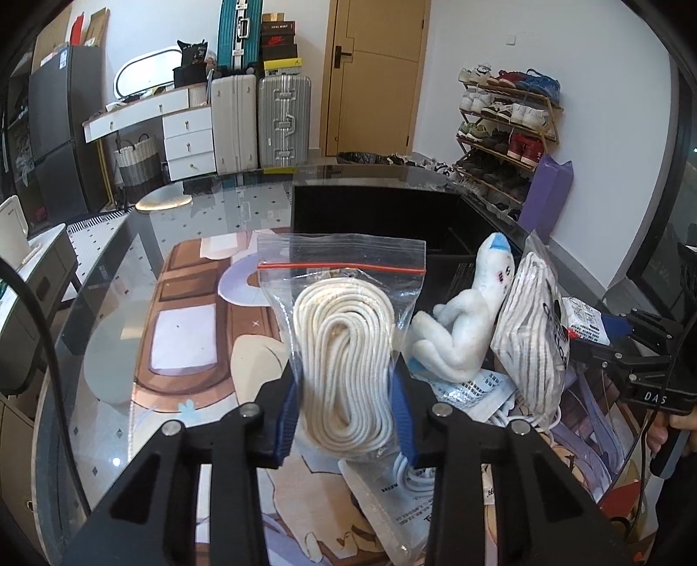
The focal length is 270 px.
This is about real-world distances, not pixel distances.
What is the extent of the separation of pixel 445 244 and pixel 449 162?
2159 mm

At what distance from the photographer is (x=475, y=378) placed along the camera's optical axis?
13.4 centimetres

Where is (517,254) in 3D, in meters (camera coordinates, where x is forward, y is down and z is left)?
(0.178, -0.023, -0.131)

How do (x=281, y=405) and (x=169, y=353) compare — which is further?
(x=169, y=353)

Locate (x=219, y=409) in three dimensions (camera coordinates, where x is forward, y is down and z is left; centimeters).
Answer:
(14.0, 7.8, 8.1)

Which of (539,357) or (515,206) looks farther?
(515,206)

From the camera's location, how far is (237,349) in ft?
0.579

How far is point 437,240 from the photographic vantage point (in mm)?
275

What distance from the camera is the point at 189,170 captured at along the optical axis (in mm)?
1488

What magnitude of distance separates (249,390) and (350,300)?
0.317 ft

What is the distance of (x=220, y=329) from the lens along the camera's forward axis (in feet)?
0.616

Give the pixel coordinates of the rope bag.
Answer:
(342, 330)

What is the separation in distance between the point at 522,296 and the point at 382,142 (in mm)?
2589

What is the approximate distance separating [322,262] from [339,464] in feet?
0.350

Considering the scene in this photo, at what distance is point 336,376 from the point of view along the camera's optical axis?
106 mm

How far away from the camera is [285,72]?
4.427 ft

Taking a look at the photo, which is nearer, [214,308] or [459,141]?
[214,308]

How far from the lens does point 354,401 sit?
4.15 inches
